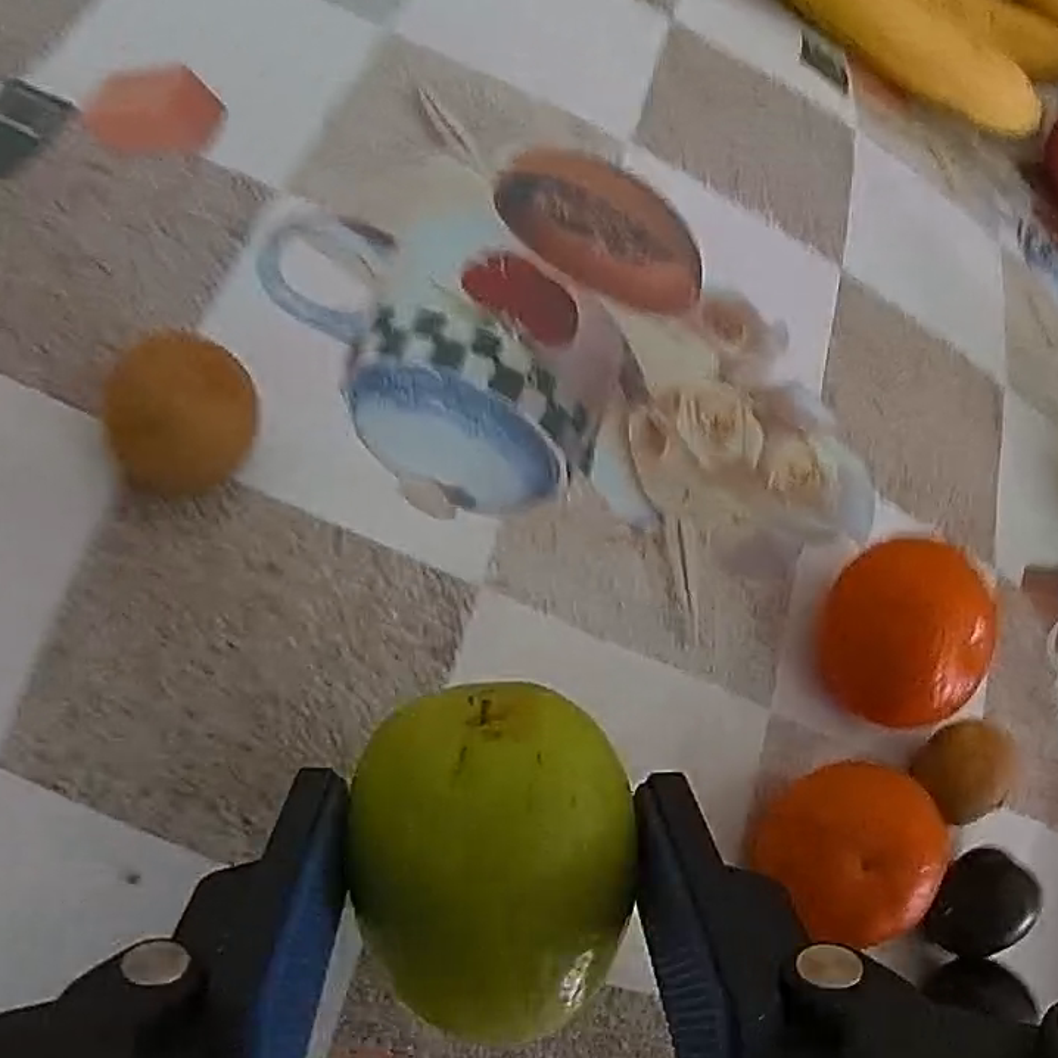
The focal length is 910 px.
**Which object would measure longer with a ruler, the green fruit at (492, 822) or the small brown fruit at (181, 404)?**
green fruit

**As the camera sees it, how much left or right, up or down, and forward or back does the green fruit at (492, 822) need to travel to get to the small brown fruit at (181, 404)? I need it in cm. Use signs: + is right and up and forward.**
-4.8, 5.4, 3.3

